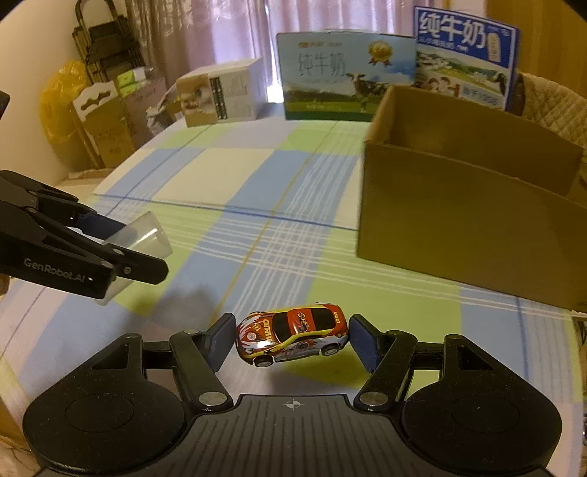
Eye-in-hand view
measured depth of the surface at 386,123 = 271 millimetres
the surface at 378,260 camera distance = 267 millimetres
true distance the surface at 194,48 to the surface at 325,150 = 1505 millimetres
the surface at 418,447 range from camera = 40 millimetres
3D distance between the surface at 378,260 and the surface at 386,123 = 153 millimetres
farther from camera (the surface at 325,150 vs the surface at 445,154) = The surface at 325,150
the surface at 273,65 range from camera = 1253 millimetres
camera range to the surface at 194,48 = 1254 millimetres
